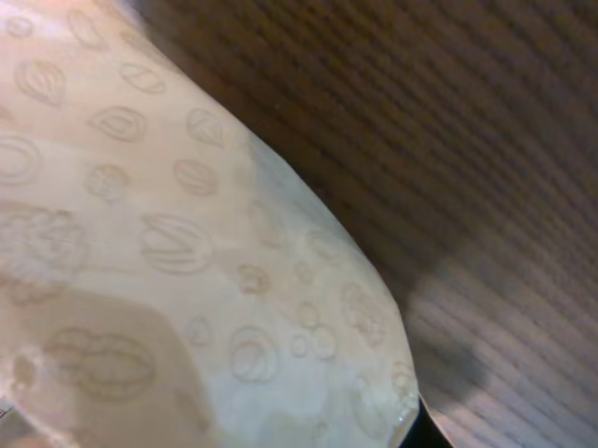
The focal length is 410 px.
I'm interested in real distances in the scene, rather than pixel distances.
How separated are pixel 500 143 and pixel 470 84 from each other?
1.4 centimetres

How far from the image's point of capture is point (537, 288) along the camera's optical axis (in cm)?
9.7

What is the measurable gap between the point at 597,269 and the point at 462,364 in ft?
0.128

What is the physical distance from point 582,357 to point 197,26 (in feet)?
0.394

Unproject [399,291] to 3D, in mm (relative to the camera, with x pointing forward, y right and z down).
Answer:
(98, 24, 16)

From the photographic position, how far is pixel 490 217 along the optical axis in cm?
8.8

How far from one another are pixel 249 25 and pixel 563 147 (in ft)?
0.209

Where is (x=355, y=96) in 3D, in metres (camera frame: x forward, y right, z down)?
(0.076, 0.010, -0.024)

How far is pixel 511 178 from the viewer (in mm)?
84

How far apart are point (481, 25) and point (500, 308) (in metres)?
0.064

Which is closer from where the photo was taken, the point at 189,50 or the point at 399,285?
the point at 189,50

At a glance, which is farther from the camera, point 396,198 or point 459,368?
point 459,368

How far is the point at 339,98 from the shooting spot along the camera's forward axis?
3.02 inches

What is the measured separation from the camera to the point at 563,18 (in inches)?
2.75

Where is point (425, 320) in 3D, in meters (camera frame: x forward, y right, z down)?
(0.102, 0.031, 0.024)

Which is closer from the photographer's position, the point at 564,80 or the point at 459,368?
the point at 564,80

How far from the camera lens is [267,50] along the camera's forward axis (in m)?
0.073

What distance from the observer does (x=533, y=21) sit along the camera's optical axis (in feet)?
0.230

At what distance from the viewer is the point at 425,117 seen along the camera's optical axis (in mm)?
78

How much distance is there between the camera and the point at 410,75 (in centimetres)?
7.4

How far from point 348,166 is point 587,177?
0.047m
